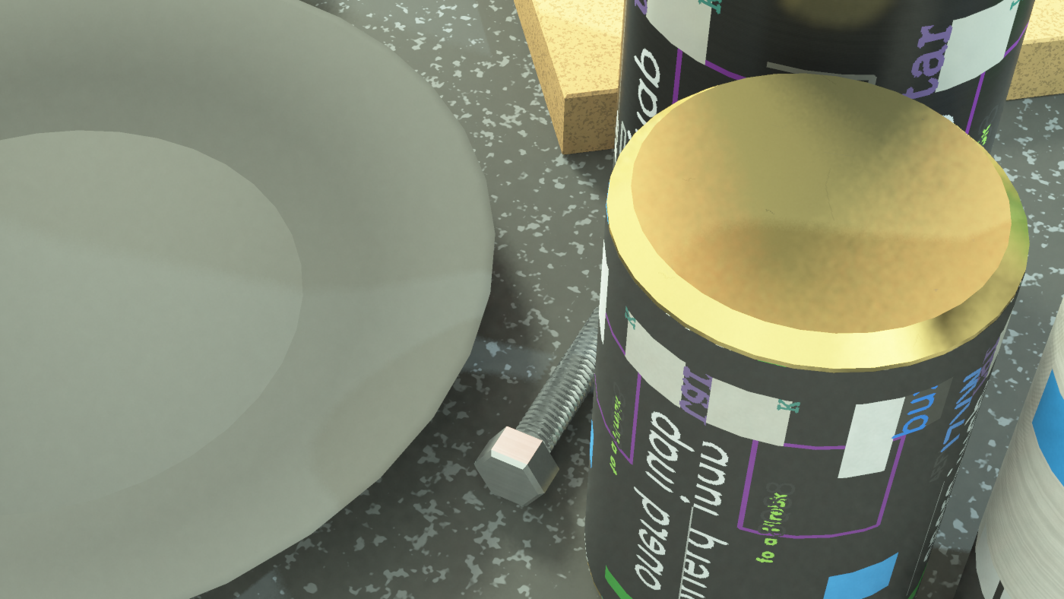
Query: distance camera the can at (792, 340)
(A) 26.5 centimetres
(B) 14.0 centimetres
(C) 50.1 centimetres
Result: (A)
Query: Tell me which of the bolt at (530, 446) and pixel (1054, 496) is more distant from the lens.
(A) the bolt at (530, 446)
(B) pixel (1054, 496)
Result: (A)
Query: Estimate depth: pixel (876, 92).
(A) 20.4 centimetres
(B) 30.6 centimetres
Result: (B)
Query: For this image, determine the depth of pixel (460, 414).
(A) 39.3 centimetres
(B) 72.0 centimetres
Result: (A)
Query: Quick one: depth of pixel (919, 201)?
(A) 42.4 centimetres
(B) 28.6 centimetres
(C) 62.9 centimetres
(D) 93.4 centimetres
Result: (B)
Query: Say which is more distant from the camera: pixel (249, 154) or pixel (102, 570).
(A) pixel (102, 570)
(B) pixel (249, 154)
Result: (B)
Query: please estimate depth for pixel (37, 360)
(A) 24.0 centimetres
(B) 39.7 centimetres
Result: (B)
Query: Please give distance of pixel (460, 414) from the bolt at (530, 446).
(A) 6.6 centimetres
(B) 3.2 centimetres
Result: (B)
